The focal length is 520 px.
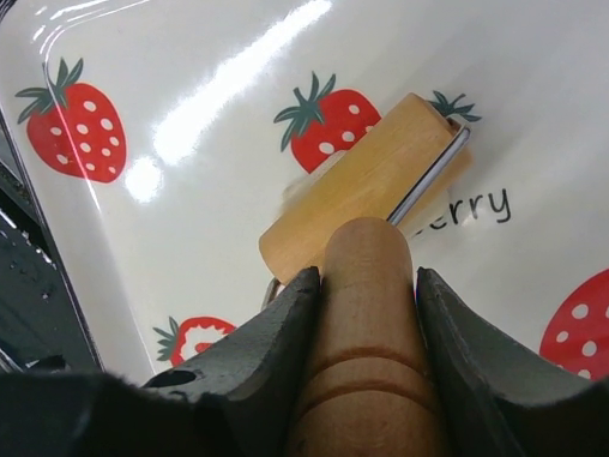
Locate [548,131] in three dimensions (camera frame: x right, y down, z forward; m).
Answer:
(0.115, -0.046, 0.229)

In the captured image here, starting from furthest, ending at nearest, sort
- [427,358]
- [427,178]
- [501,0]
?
1. [501,0]
2. [427,178]
3. [427,358]

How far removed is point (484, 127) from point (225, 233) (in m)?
0.140

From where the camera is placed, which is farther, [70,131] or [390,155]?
[70,131]

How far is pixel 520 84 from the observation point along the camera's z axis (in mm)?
228

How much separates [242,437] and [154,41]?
237 millimetres

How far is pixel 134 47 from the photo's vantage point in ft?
0.872

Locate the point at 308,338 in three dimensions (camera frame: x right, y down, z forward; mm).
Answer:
(1, 26, 123)

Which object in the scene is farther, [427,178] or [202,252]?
[202,252]

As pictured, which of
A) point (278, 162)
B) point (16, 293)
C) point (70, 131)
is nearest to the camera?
point (278, 162)

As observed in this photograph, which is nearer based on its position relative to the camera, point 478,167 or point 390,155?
point 390,155

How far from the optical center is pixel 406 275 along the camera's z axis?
0.140 m

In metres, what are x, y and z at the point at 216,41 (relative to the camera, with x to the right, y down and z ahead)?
(-0.041, -0.090, 0.256)

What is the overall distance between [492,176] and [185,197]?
0.509ft

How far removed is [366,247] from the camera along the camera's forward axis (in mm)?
145

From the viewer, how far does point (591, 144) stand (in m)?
0.226

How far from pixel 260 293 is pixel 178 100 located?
10.6 cm

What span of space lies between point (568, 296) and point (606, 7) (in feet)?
0.447

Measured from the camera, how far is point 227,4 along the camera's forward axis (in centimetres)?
25.1

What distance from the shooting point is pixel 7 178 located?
0.990 ft

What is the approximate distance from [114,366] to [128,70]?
156 millimetres

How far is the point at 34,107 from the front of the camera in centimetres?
27.8

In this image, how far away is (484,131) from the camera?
236 mm
